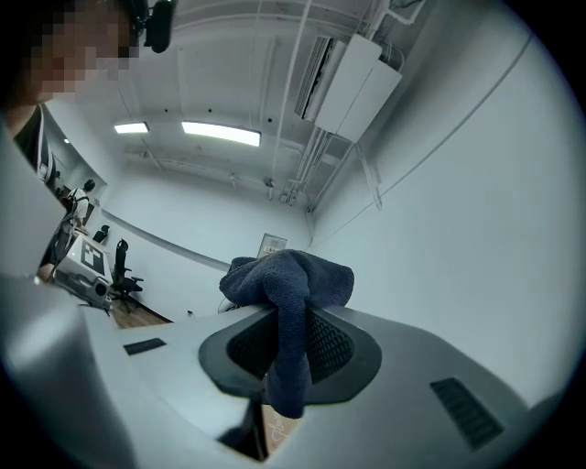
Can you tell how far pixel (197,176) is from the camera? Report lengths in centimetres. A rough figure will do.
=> 274 centimetres.
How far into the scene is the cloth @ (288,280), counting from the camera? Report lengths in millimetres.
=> 92 millimetres or so.
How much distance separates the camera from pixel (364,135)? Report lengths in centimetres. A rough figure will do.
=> 149 centimetres.
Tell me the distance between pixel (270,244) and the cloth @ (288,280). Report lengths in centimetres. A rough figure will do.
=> 258 centimetres
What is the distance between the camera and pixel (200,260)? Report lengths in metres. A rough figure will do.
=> 2.30 metres or so.
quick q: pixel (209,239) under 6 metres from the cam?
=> Yes
